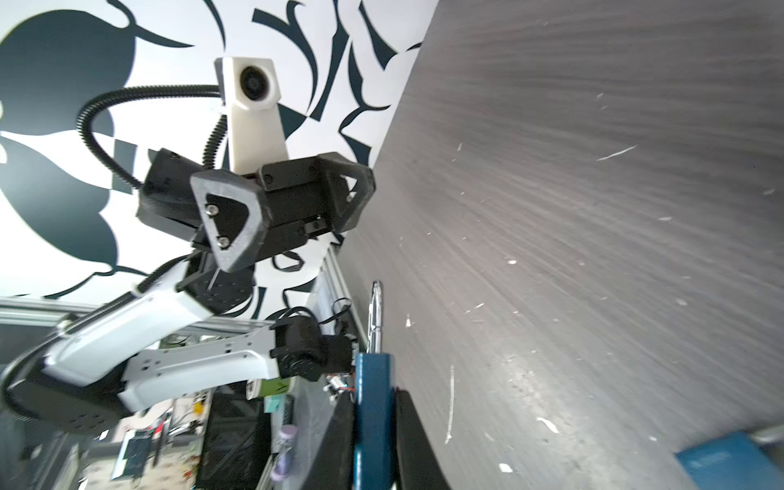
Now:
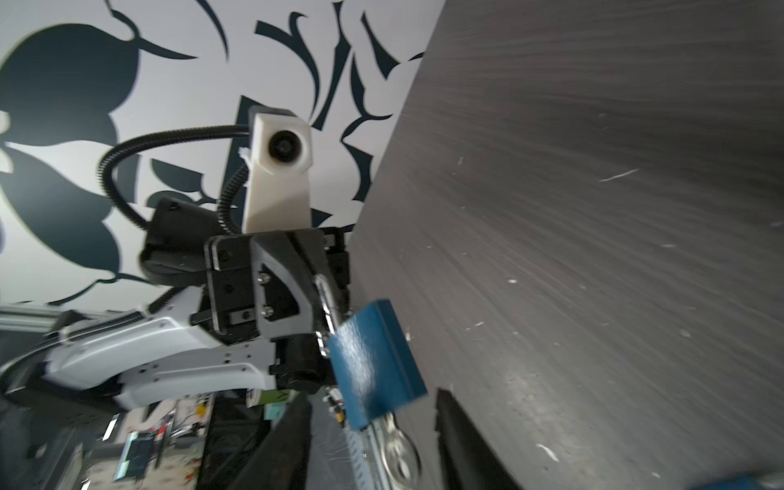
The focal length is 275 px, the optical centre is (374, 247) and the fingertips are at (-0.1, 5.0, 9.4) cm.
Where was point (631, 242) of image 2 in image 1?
[628, 217]
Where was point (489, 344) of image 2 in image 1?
[489, 325]
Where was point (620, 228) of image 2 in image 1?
[618, 204]
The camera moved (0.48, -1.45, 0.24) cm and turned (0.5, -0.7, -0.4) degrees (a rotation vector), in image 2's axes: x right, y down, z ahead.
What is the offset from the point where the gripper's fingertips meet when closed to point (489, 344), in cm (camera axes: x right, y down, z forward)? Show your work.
Same point in image 1: (489, 325)
Lens distortion: small, but non-square pixels can throw off triangulation
Depth ≈ 28.4 cm
Right of the camera ≈ 11.9 cm
Down from the camera ≈ 9.4 cm
Offset = (right, down, depth) - fingertips = (11.9, 9.4, 28.4) - (-0.1, 5.0, 9.4) = (12.0, 4.4, 19.0) cm
Between the fingers? no
